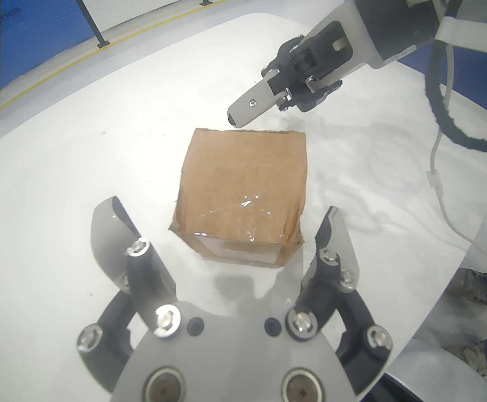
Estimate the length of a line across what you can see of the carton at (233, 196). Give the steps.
Real size ≈ 7.3 cm
Opposite edges: (178, 193), (304, 200)
Size in pixels = √((304 - 178)² + (200 - 193)²) = 126 px
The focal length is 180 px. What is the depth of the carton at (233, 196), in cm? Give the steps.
Depth = focal length × real size / size in pixels = 180 × 7.3 / 126 = 10.4 cm
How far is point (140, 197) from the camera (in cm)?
21.2
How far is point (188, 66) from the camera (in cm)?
34.4
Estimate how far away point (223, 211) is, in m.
0.102
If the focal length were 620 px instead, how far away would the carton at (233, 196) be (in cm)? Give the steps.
Depth = focal length × real size / size in pixels = 620 × 7.3 / 126 = 35.9 cm
